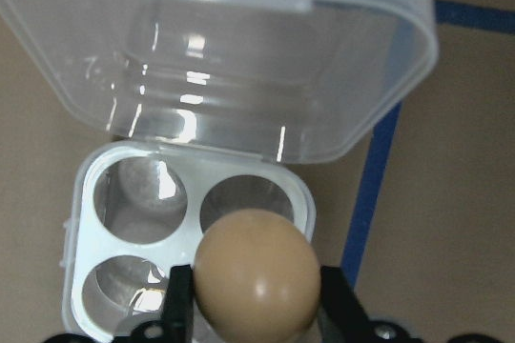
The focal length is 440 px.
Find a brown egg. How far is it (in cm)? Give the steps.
Location: (257, 281)
Edge pixels: (194, 281), (320, 281)
Size in pixels = 320 - 194 = 126 px
True size ≈ 3.9 cm
Distance = focal length · true size / size in pixels = 440 · 3.9 / 126 = 13.6 cm
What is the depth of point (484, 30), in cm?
20.1
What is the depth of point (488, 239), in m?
0.22
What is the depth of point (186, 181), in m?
0.18
